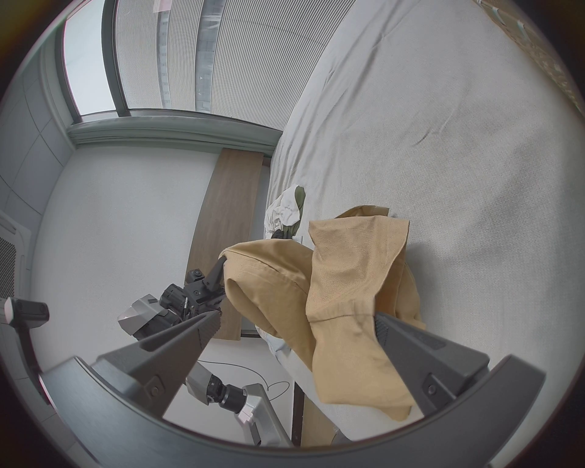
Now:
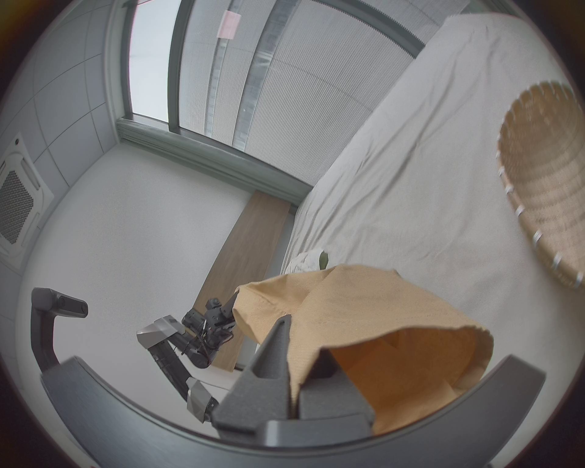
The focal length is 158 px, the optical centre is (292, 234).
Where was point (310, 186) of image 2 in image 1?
[280, 131]
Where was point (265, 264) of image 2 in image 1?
[248, 223]
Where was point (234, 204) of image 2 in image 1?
[203, 170]
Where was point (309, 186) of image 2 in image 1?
[279, 131]
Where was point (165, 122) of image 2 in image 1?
[113, 109]
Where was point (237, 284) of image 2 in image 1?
[221, 249]
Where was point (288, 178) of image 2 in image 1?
[254, 127]
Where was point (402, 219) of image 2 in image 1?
[381, 108]
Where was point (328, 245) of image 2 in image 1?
[303, 177]
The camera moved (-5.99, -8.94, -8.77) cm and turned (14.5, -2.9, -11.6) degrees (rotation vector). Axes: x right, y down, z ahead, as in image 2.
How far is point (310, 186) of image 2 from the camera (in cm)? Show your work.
In image 1: (280, 131)
Lens distortion: too large to triangulate
Depth by eye ≈ 144.2 cm
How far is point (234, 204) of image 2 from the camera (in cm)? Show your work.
In image 1: (203, 170)
Lens distortion: too large to triangulate
Depth by eye ≈ 144.9 cm
